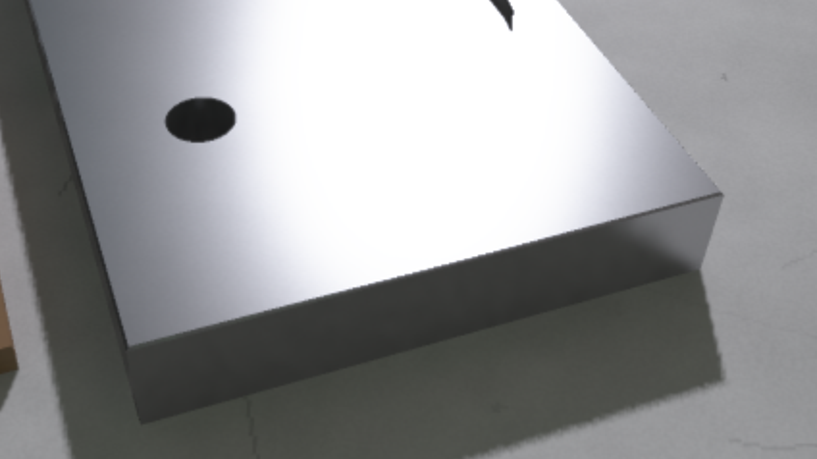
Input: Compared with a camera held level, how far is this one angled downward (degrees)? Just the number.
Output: 45
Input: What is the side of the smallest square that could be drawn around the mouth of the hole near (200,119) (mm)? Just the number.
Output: 14
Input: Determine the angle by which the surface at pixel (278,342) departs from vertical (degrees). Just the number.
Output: 0
